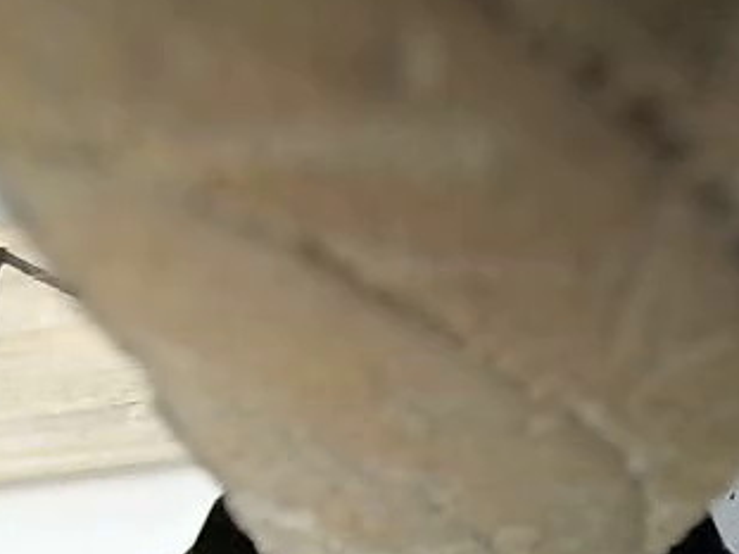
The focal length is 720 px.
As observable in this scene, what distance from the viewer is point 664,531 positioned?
5.3cm

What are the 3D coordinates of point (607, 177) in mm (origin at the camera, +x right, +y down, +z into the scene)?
(12, -5, 35)

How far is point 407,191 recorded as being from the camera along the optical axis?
37mm

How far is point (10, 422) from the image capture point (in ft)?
0.461

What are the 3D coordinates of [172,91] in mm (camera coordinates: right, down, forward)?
(-9, -8, 37)

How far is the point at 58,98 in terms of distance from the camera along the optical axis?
0.039m

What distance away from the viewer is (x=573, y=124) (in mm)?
34

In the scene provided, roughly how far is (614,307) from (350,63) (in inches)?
0.74

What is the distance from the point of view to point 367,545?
0.187ft

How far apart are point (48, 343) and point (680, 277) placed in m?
0.132

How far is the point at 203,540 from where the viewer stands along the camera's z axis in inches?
2.54

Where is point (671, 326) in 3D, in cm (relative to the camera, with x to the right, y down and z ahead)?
(1.7, 0.3, 4.0)

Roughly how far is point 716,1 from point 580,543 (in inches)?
1.56

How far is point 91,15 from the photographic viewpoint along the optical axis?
0.117 feet

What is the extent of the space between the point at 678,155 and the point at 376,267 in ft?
0.054

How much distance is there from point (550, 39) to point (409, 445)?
28mm

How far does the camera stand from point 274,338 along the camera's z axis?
0.149 feet

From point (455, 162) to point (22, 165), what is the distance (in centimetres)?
2.3
